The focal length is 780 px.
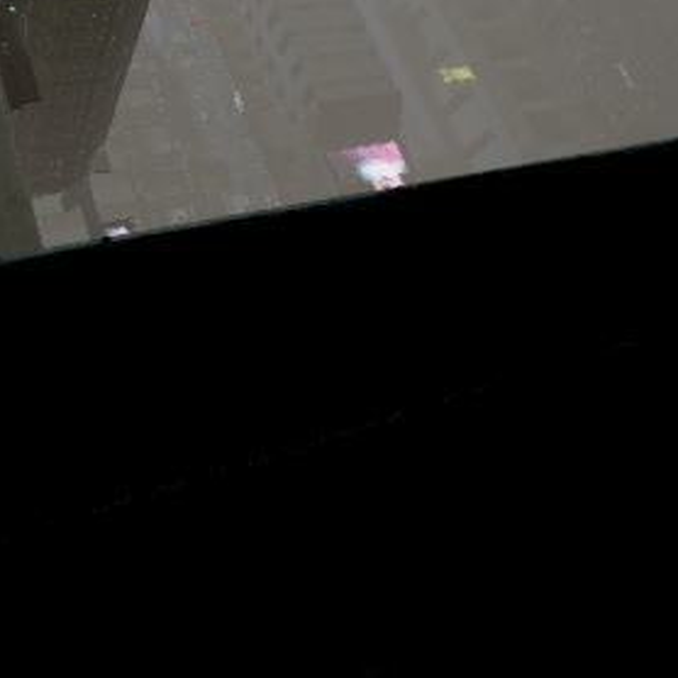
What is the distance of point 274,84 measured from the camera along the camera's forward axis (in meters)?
72.2

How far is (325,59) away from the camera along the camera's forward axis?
227 feet

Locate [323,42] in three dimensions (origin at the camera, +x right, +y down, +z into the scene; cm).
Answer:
(-133, -2757, 6975)

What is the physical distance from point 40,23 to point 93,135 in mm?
6802

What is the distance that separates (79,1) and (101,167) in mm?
11778

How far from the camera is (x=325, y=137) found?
69.0 m

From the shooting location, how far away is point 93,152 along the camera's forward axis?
27907mm

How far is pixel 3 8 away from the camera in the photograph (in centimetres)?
1667

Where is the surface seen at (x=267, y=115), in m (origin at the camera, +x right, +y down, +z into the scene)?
(-6.72, -21.36, 71.76)

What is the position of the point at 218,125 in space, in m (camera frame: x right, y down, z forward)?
(-10.62, -19.17, 66.85)

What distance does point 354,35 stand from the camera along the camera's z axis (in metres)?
72.0

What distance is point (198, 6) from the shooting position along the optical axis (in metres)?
71.0

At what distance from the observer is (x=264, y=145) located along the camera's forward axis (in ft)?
231

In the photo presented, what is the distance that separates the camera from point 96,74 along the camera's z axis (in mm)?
22808
